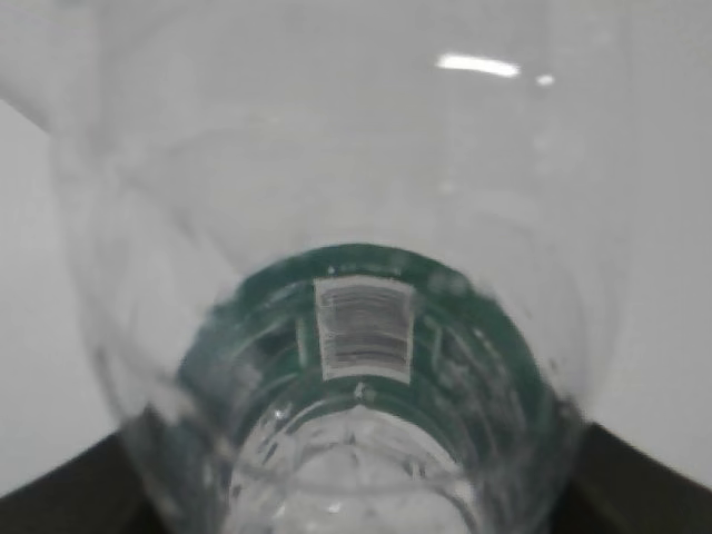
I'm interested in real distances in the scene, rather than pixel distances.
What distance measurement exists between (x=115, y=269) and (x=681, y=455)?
0.418m

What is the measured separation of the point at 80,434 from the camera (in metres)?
0.282

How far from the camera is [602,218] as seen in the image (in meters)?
0.385

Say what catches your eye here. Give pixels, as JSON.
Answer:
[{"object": "bottle", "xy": [356, 335]}]

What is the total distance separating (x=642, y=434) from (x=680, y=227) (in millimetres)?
153

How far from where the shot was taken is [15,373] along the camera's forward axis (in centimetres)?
29.4

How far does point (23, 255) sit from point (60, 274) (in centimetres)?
2.8

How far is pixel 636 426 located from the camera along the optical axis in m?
0.398

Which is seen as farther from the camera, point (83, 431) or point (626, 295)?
point (626, 295)

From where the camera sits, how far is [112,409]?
0.304m

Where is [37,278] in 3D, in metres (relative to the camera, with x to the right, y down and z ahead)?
(-0.211, 0.021, 0.362)

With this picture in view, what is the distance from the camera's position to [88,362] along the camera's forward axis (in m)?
0.323

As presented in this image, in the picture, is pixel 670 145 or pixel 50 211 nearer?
pixel 670 145

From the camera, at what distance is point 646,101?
36.1 cm

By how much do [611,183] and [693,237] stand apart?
6.2 cm

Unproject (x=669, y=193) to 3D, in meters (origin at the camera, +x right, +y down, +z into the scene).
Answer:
(0.203, -0.035, 0.359)

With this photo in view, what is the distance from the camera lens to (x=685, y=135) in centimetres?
35.2

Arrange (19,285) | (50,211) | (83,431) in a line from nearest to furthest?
(83,431) < (19,285) < (50,211)
